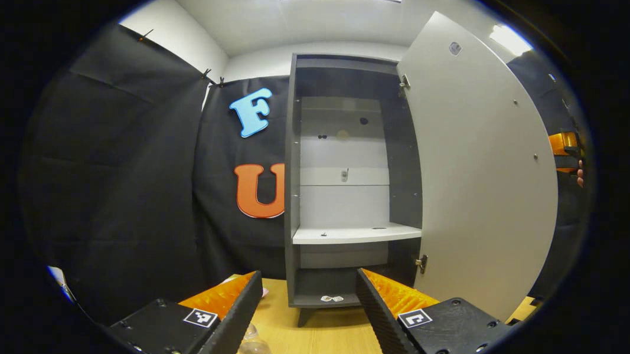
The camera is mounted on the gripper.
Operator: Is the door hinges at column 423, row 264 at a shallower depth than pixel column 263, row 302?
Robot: yep
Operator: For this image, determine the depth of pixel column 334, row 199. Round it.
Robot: approximately 69 cm
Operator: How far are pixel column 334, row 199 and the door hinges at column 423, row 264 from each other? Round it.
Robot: approximately 40 cm
